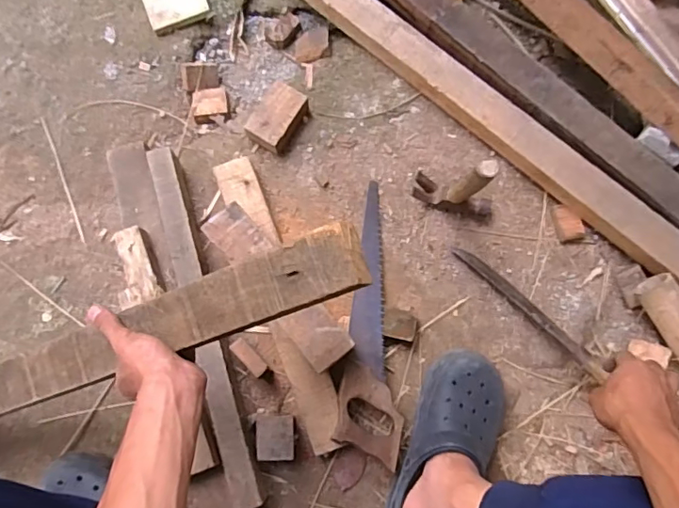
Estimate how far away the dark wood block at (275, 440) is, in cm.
76.0
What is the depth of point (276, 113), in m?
0.824
